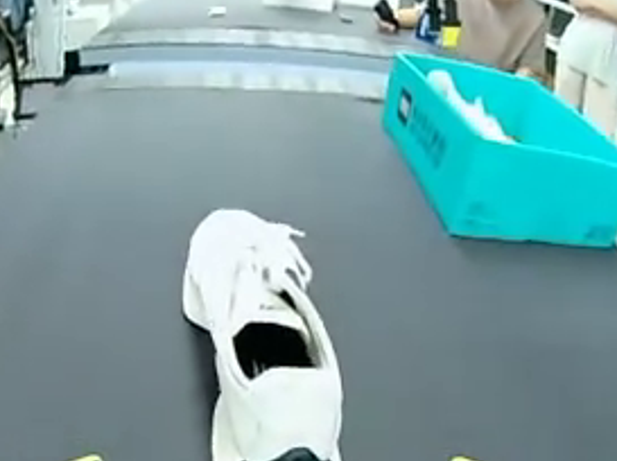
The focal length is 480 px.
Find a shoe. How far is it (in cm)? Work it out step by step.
Location: (247, 274)
Edges: (216, 363), (329, 342)
Apparent span = sqrt((329 - 216)^2 + (363 - 342)^2) = 115 px
True span ≈ 7.9 cm
Distance = focal length * true span / apparent span = 480 * 7.9 / 115 = 33.0 cm
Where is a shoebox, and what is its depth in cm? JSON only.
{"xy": [552, 184], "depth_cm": 52.3}
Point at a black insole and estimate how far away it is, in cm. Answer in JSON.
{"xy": [267, 346], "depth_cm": 34.8}
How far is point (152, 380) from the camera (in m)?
0.38
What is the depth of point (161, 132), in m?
0.73
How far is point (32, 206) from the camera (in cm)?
55.1
